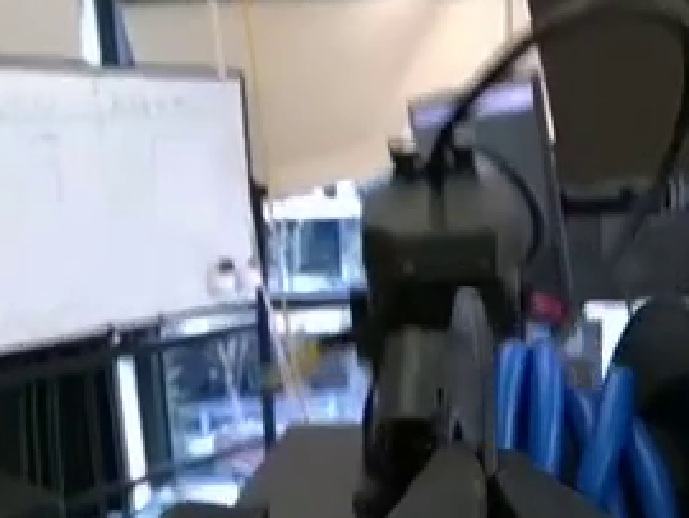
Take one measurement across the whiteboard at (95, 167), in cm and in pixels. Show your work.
Physical size ≈ 91.1 cm
Edge pixels: (81, 67), (118, 324)
Size in the image = √((118 − 81)² + (324 − 67)²) = 260 px
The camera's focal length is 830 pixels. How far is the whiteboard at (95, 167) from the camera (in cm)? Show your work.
Depth = focal length × physical size ÷ size in the image = 830 × 91.1 ÷ 260 = 290.8 cm
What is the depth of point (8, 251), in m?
2.698
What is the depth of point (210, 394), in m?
3.531
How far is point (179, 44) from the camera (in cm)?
336.1
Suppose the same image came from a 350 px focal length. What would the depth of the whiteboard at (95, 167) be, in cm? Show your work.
Depth = focal length × physical size ÷ size in the image = 350 × 91.1 ÷ 260 = 122.6 cm
